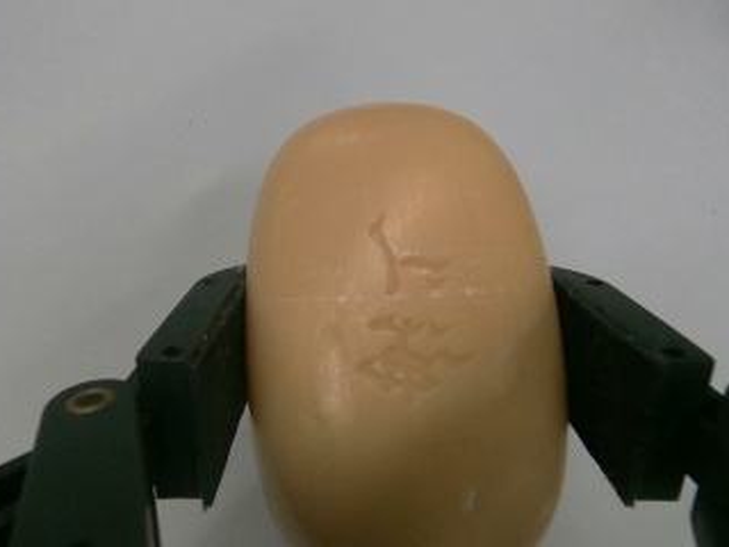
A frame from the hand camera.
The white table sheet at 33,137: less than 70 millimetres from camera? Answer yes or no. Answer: no
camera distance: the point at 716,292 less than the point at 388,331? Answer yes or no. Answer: no
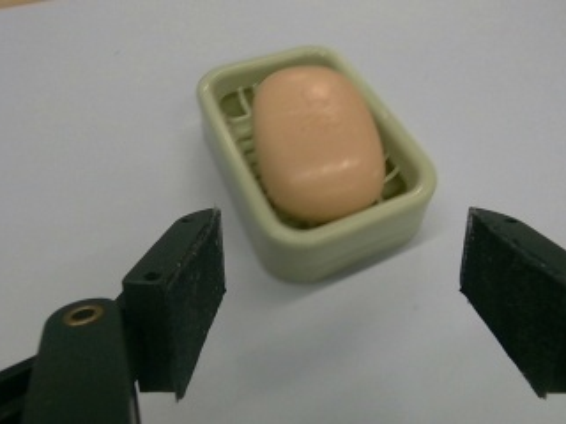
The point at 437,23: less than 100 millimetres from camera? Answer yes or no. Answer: no
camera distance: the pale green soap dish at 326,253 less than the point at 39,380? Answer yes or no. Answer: no
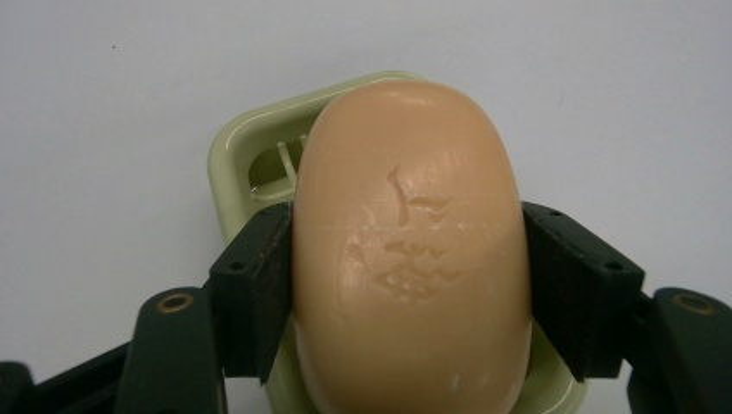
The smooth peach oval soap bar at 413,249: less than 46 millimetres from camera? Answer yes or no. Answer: no
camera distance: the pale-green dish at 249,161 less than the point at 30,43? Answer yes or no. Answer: yes
